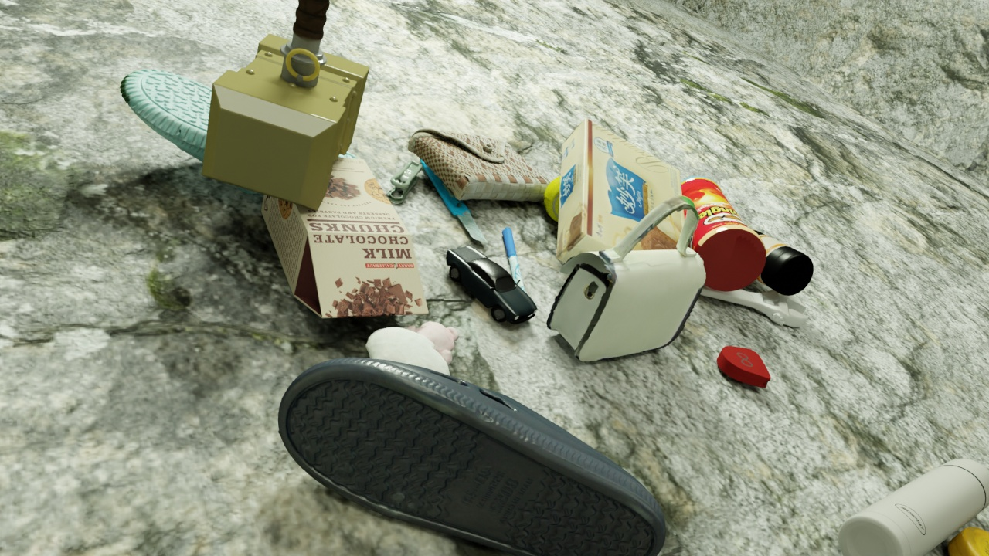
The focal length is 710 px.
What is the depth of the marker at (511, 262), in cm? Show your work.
Opposite edges: (505, 227), (518, 287)
Real size across the view ≈ 6.8 cm
Size in the image = √((518 - 505)² + (287 - 227)²) = 61 px
Distance from the camera = focal length · real size / size in the image = 710 · 6.8 / 61 = 79.1 cm
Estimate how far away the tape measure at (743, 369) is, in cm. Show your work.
Opposite edges: (716, 361), (770, 375)
Real size across the view ≈ 6.0 cm
Size in the image = √((770 - 716)² + (375 - 361)²) = 56 px
Distance from the camera = focal length · real size / size in the image = 710 · 6.0 / 56 = 76.1 cm
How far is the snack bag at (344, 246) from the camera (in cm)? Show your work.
Opposite edges: (340, 157), (401, 314)
Real size across the view ≈ 15.6 cm
Size in the image = √((401 - 340)² + (314 - 157)²) = 168 px
Distance from the camera = focal length · real size / size in the image = 710 · 15.6 / 168 = 65.9 cm
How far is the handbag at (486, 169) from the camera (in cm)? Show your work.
Opposite edges: (425, 163), (548, 180)
Real size across the view ≈ 16.2 cm
Size in the image = √((548 - 425)² + (180 - 163)²) = 124 px
Distance from the camera = focal length · real size / size in the image = 710 · 16.2 / 124 = 92.8 cm
